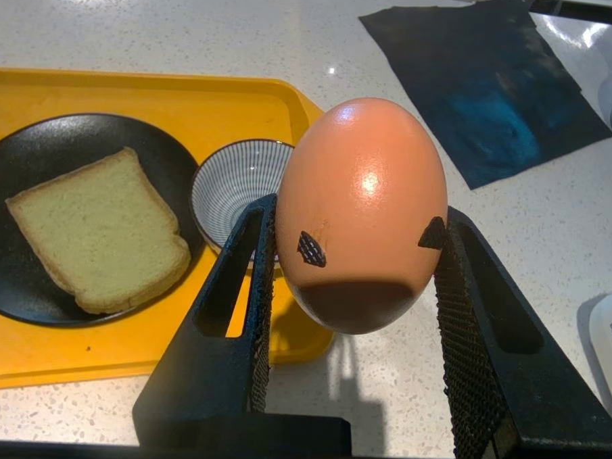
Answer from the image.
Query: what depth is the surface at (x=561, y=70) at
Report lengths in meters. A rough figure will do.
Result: 0.61 m
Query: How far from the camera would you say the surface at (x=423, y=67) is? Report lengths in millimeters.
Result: 562 mm
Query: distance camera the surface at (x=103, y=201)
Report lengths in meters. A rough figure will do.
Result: 0.37 m
